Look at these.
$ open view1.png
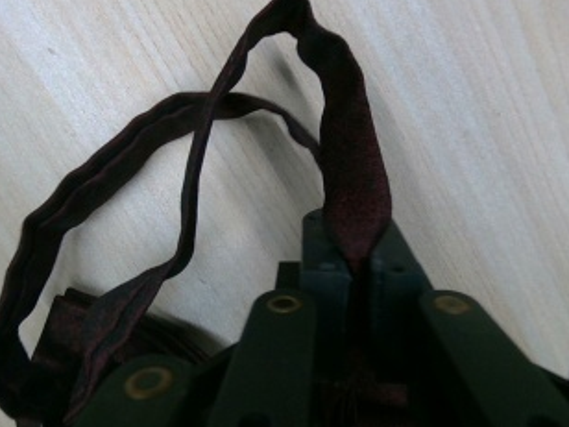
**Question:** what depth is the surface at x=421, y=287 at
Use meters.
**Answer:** about 0.075 m

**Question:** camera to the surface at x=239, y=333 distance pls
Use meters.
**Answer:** about 0.120 m

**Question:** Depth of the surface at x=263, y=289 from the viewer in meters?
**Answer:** about 0.119 m

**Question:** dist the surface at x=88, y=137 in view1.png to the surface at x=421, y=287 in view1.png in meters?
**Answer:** about 0.095 m

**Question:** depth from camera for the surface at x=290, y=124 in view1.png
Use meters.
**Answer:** about 0.113 m

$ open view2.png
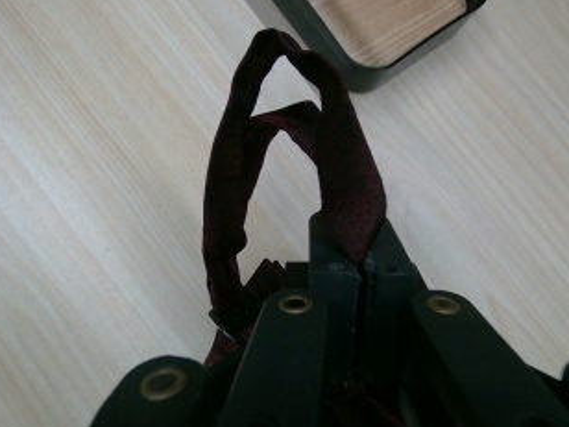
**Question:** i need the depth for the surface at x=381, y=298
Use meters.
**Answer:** about 0.077 m

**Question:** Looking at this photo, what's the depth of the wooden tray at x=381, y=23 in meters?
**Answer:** about 0.228 m

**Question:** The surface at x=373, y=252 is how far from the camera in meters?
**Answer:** about 0.084 m

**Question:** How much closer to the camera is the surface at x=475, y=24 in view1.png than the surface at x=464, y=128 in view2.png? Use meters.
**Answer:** 0.122 m

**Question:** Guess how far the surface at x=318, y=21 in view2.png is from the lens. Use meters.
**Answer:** about 0.203 m

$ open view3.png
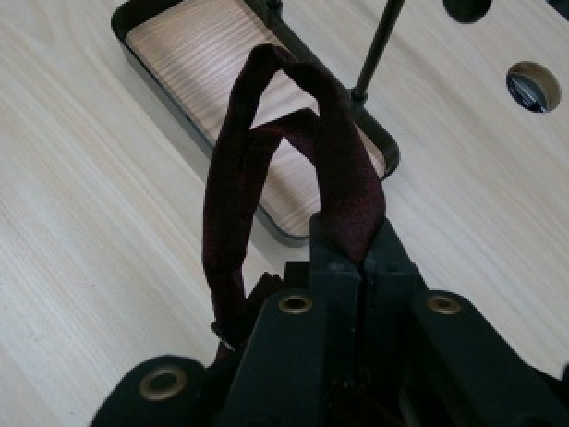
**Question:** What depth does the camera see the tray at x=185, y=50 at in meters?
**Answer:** about 0.293 m

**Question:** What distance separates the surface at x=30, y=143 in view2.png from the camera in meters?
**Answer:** about 0.212 m

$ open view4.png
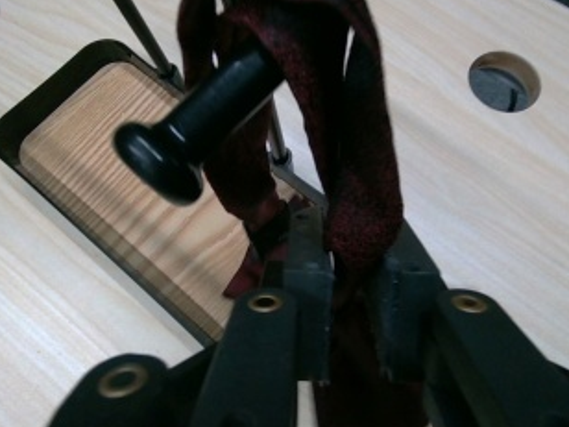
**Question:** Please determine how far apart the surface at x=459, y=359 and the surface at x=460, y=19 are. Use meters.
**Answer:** about 0.300 m

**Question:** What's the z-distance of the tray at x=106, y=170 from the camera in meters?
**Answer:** about 0.257 m

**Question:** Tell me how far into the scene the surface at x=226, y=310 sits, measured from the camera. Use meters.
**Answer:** about 0.227 m

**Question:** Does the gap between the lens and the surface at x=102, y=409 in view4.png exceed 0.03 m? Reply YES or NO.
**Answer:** YES

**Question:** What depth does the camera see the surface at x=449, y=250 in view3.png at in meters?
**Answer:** about 0.275 m

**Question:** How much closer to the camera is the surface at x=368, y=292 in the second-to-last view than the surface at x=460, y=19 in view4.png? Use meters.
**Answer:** 0.209 m

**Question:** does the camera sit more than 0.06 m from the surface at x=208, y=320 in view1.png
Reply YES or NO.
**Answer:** YES

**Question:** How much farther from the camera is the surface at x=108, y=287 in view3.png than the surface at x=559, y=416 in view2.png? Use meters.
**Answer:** 0.205 m

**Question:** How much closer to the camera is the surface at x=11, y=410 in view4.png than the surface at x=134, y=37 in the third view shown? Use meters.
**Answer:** 0.066 m

